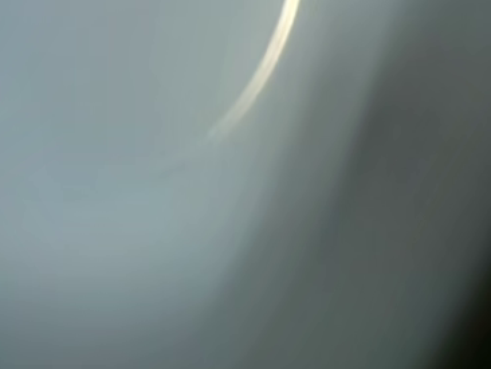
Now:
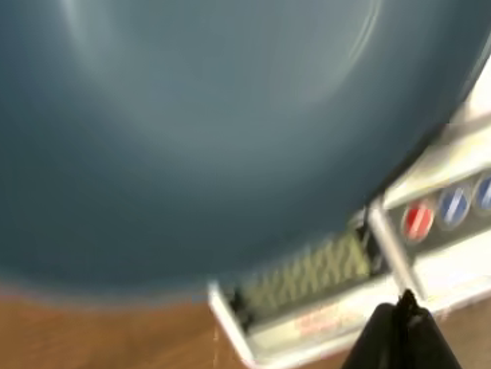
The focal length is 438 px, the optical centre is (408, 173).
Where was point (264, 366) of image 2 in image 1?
out of view
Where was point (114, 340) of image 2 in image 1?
out of view
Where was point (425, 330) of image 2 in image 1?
on the gripper
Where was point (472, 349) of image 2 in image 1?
out of view
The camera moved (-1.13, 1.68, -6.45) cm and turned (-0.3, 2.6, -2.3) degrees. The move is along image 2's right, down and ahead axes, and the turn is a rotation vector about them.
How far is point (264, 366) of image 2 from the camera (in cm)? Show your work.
Match in image 1: out of view, so can't triangulate
Depth ~ 17.6 cm
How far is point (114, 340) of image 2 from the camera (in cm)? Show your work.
Match in image 1: out of view, so can't triangulate
Depth ~ 19.8 cm
